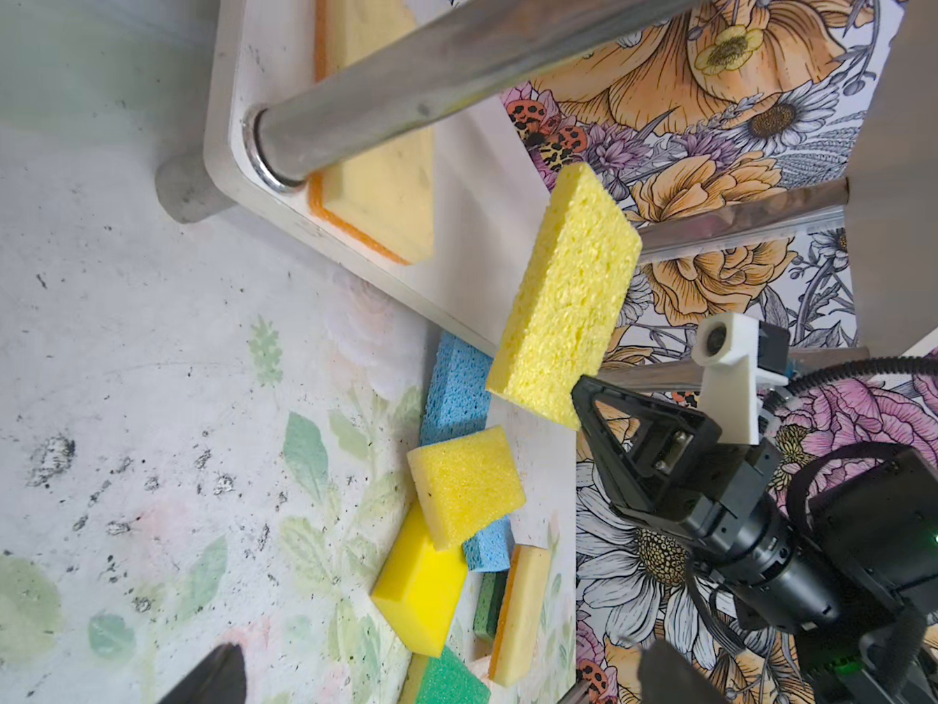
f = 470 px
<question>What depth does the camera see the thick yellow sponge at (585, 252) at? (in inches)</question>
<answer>10.2</answer>
